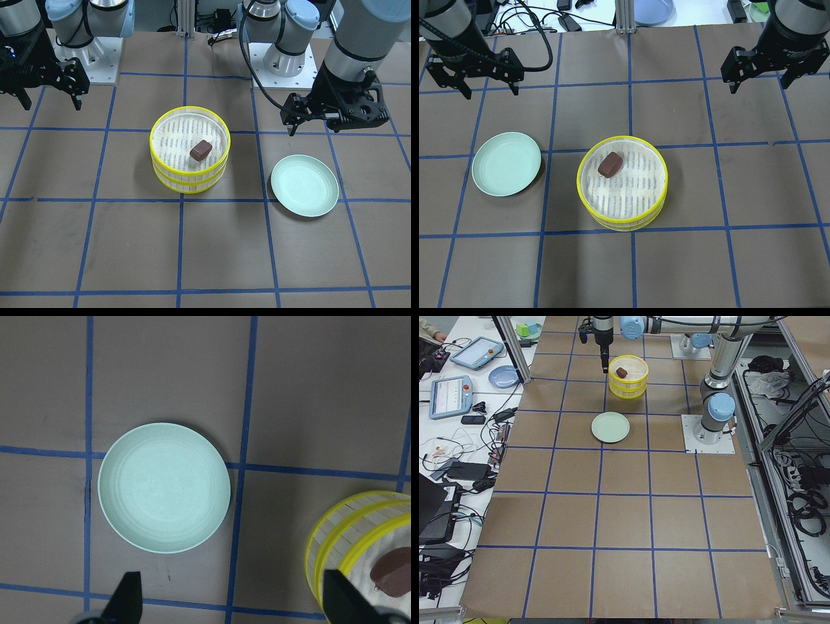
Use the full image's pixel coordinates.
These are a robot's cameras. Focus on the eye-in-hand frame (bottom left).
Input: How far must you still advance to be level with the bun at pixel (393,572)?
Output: It's 19.6 centimetres.
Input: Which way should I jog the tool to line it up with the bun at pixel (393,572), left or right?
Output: I'm going with right.
